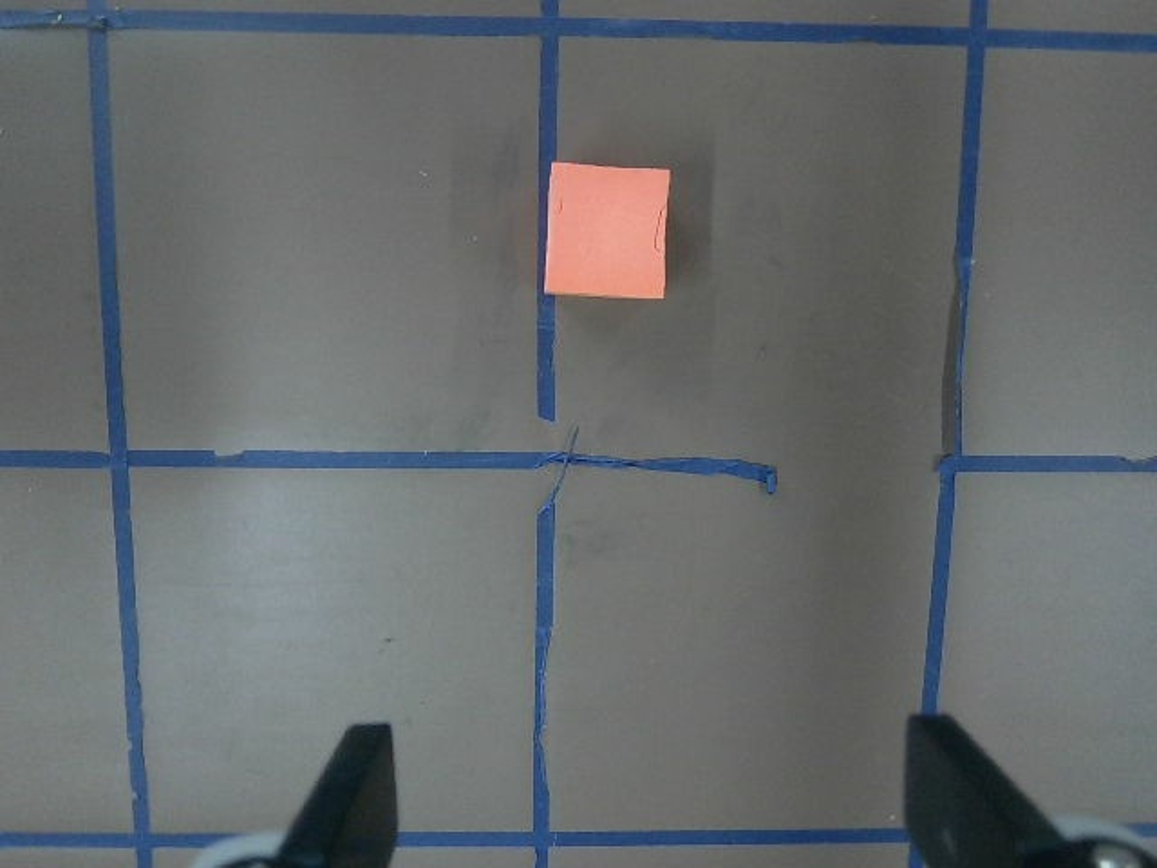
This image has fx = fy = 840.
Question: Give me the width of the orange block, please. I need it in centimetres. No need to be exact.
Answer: About 6 centimetres

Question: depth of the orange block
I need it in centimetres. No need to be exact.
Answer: About 42 centimetres

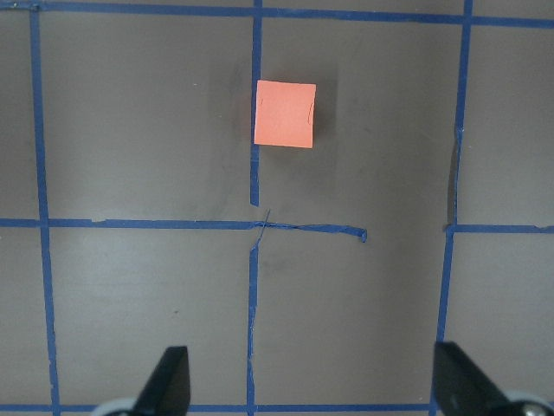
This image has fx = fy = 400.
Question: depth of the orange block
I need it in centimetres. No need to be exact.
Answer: About 41 centimetres

